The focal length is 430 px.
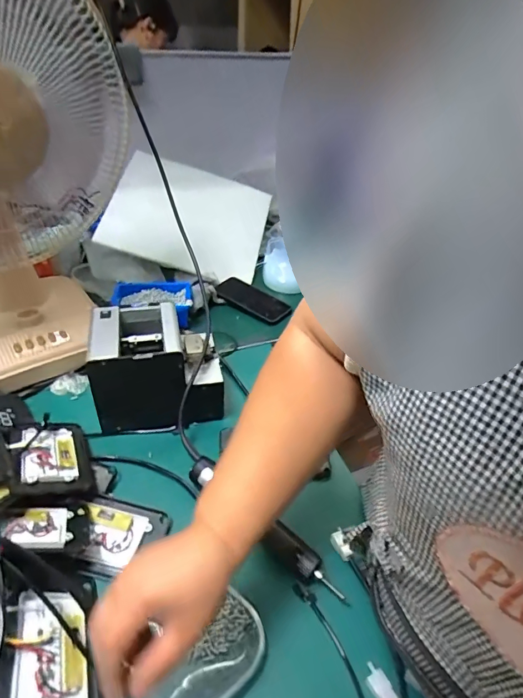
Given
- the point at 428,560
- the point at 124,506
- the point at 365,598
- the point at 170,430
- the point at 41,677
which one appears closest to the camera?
the point at 428,560

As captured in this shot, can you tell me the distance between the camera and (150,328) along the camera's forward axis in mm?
684

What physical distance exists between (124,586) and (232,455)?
0.13 metres

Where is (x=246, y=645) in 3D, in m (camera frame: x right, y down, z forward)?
(-0.015, 0.299, 0.433)

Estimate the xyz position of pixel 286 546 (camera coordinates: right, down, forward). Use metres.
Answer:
(0.030, 0.231, 0.505)

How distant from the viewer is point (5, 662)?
36.8 cm

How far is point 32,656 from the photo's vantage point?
37.9 cm

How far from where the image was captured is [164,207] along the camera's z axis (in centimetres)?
117.0

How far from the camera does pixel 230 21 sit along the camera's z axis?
2033mm

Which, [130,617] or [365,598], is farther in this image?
[365,598]

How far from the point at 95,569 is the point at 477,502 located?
0.44 meters

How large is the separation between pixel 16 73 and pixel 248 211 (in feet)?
2.68

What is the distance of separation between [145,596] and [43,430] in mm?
363

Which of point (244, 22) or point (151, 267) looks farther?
point (244, 22)

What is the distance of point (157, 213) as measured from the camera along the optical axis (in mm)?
1180

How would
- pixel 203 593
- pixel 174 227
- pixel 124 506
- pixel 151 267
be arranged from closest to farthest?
pixel 203 593
pixel 124 506
pixel 151 267
pixel 174 227

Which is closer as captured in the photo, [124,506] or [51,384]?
[124,506]

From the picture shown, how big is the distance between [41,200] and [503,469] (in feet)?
3.42

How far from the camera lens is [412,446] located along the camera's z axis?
24.5 centimetres

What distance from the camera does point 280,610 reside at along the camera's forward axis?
46.1 cm

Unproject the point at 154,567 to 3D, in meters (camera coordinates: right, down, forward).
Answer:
(-0.082, 0.166, 0.327)

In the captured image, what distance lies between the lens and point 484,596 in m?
0.24

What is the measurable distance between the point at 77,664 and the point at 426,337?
2.035 ft
